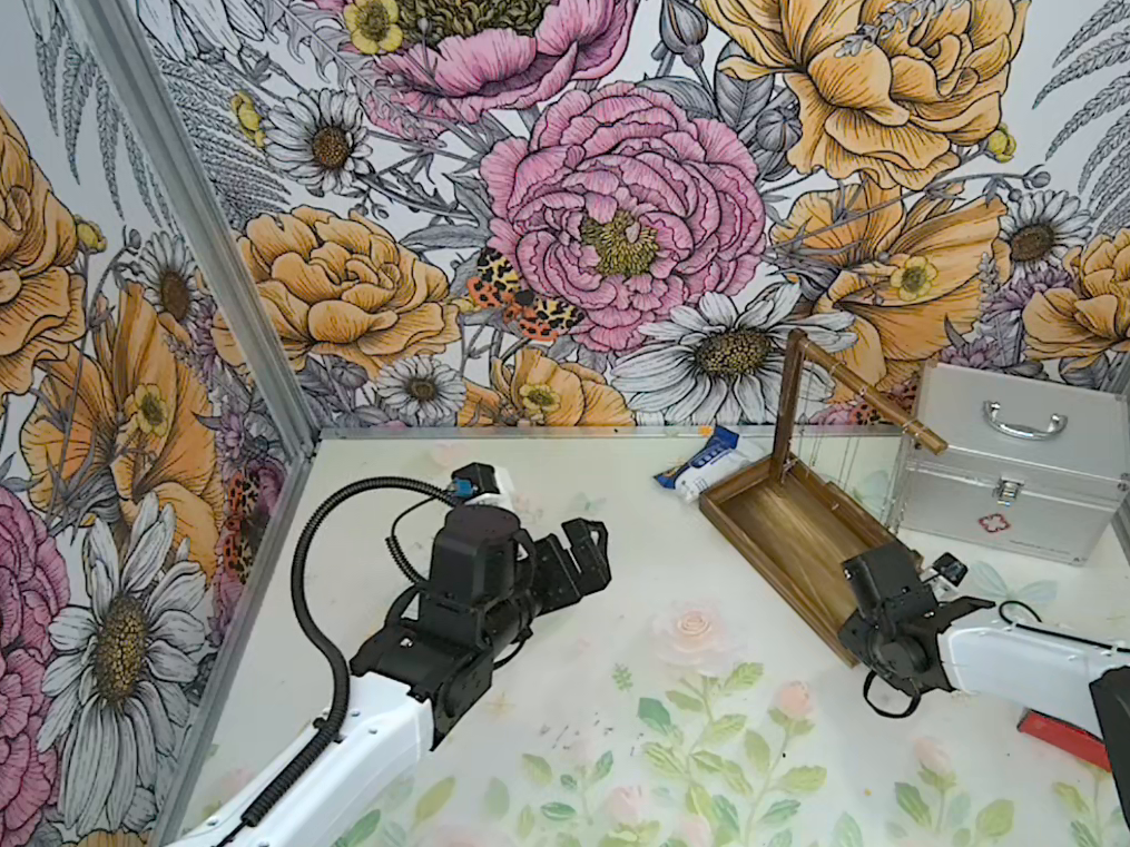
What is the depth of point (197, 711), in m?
1.009
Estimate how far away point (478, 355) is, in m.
1.180
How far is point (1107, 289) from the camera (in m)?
1.108
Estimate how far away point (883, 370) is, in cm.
120.7
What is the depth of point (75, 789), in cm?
80.1
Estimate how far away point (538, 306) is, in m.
1.113
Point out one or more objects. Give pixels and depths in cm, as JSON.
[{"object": "white blue toothpaste tube", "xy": [708, 463], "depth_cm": 115.8}]
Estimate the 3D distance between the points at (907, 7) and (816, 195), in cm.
21.1
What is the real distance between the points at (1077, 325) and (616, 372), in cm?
63.1
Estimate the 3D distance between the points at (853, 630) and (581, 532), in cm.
32.7
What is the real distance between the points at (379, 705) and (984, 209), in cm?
87.3
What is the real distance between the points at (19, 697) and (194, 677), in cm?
28.2
